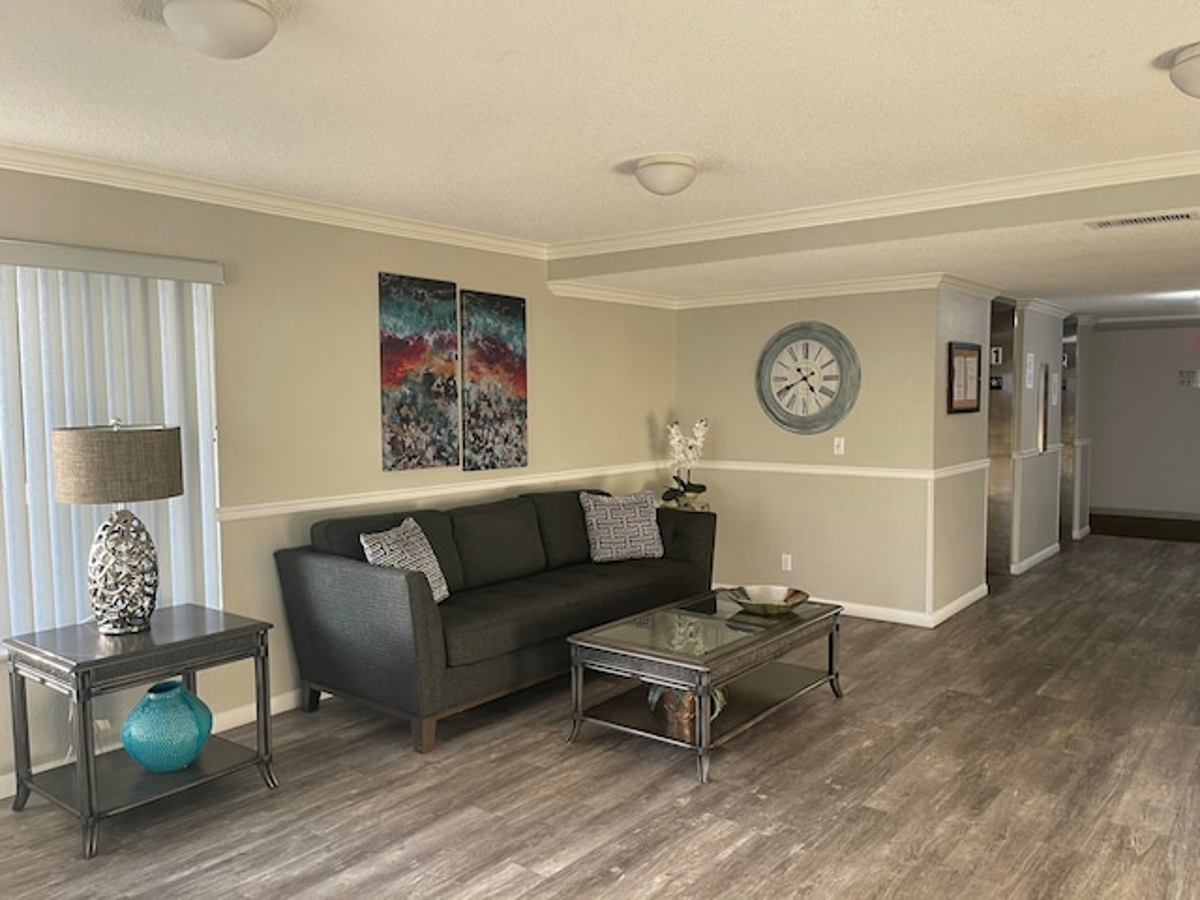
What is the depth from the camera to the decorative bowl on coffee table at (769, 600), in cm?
421.1
